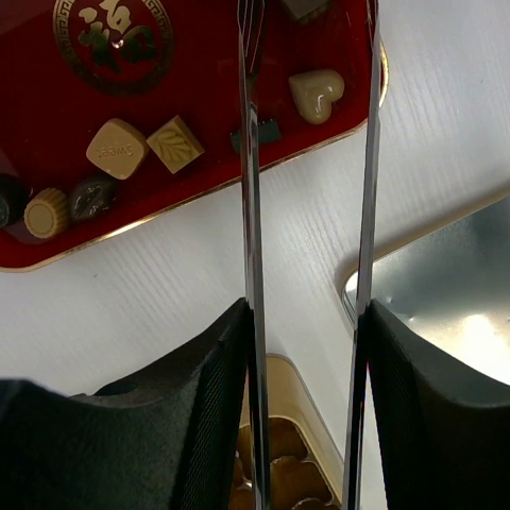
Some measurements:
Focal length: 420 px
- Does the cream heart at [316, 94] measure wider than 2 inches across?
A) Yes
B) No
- B
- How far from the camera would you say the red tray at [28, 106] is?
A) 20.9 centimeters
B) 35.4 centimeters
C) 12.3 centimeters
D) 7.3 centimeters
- A
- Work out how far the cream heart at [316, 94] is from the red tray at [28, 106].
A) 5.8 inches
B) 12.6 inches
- A
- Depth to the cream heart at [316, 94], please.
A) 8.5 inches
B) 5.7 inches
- A
